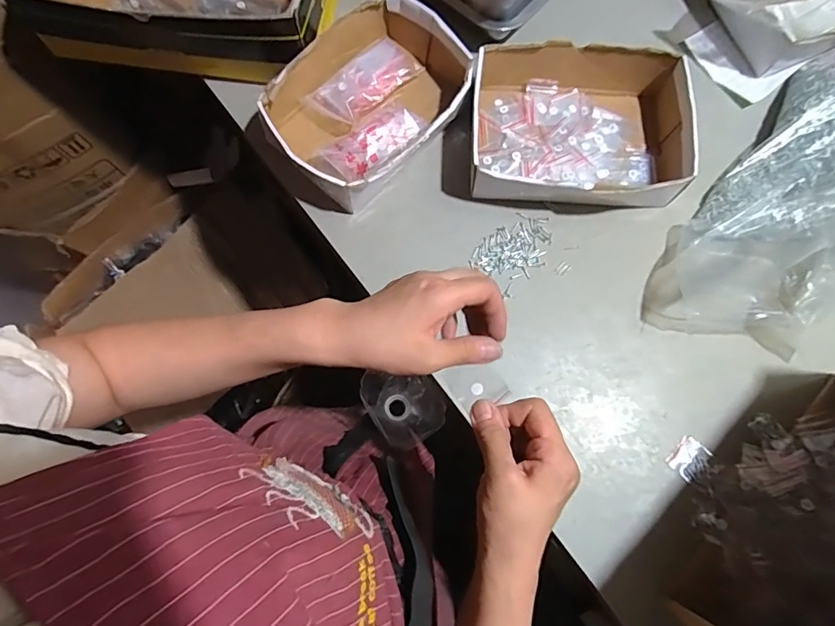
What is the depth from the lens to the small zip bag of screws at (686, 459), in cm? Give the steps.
Edges: (704, 446), (680, 476)
Physical size across the line of sight ≈ 4.0 cm
Size in pixels = √((704 − 680)² + (476 − 446)²) = 38 px
Focal length ≈ 470 px
Depth = focal length × physical size / size in pixels = 470 × 4.0 / 38 = 49.5 cm
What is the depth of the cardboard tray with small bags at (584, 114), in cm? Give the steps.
Edges: (473, 124), (696, 124)
Physical size across the line of sight ≈ 26.0 cm
Size in pixels = 696 − 473 = 223 px
Depth = focal length × physical size / size in pixels = 470 × 26.0 / 223 = 54.8 cm
